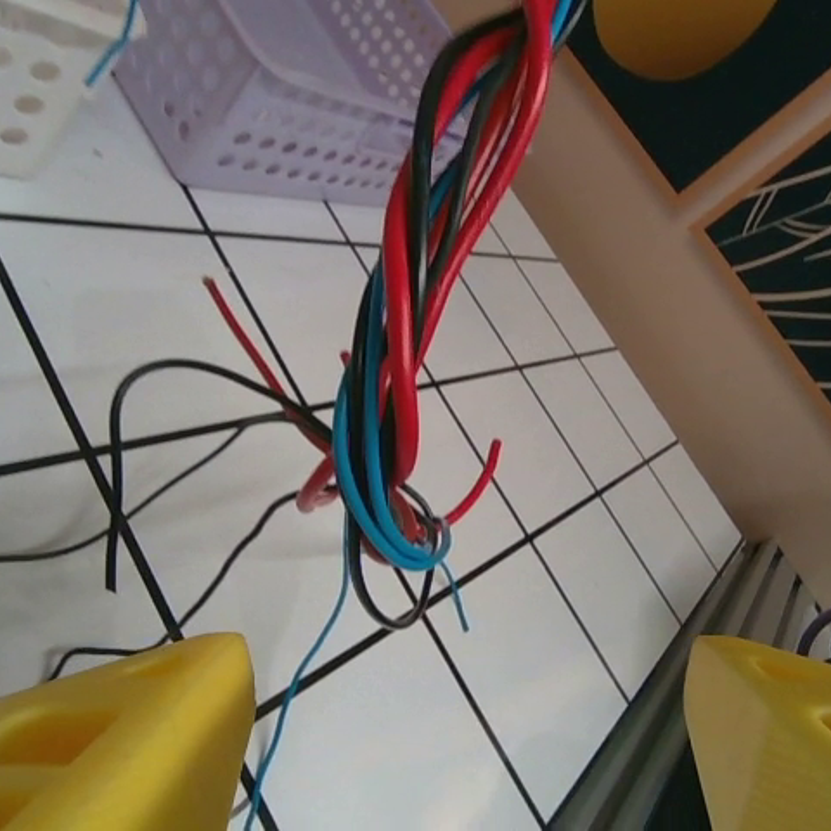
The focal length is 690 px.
[request] Is the lilac plastic basket seen at column 260, row 96 to the right of the fingers? (yes/no)
[reply] no
[request] Should the gripper move up or down in the image if it needs to get closer to the lilac plastic basket seen at column 260, row 96?
[reply] up
